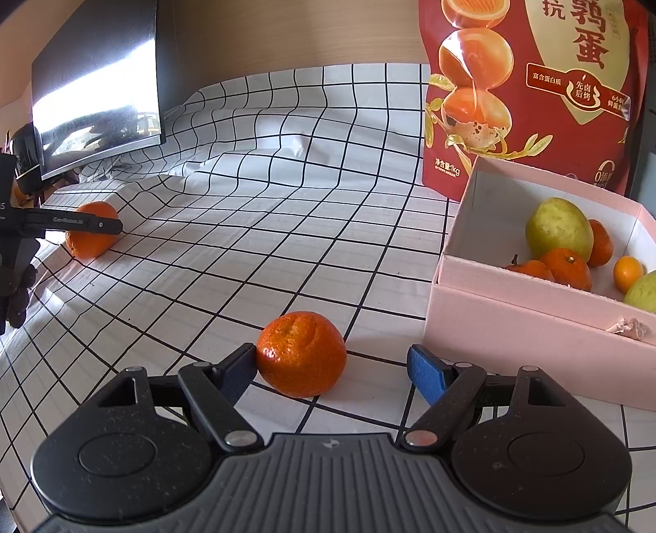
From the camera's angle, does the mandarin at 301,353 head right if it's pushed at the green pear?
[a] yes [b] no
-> [a] yes
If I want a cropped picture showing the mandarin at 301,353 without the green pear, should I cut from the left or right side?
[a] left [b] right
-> [b] right
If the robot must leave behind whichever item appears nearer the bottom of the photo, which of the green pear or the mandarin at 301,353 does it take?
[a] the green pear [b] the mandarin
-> [a] the green pear
